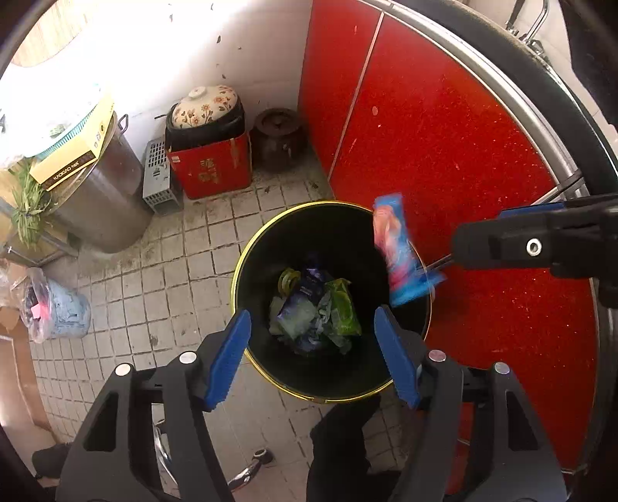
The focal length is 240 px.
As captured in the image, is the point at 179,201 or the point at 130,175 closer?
the point at 130,175

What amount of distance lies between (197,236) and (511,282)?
0.89m

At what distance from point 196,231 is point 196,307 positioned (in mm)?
281

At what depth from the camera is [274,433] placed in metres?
0.62

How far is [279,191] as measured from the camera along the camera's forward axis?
0.89 m

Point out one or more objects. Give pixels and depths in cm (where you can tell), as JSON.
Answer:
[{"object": "flowered pot", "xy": [204, 108], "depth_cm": 56.9}, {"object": "plastic bag", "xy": [54, 309]}, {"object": "dark jar", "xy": [278, 135], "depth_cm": 73.8}, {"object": "steel drum", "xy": [101, 193]}]

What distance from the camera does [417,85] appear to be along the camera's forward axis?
267 millimetres

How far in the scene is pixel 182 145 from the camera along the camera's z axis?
0.62 meters

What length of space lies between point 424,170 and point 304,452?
869 millimetres

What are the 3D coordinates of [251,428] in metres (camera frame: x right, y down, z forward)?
(-0.189, 0.559, 0.622)

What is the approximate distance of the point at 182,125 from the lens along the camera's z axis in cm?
57.2

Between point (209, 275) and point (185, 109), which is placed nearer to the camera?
point (185, 109)

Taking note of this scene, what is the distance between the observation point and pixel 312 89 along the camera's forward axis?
2.144 feet

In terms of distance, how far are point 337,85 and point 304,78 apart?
281 millimetres

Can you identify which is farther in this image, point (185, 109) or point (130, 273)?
point (130, 273)

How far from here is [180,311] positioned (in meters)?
0.71

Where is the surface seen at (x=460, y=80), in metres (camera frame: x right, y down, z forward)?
(0.192, -0.225, 0.194)

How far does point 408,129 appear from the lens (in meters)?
0.34
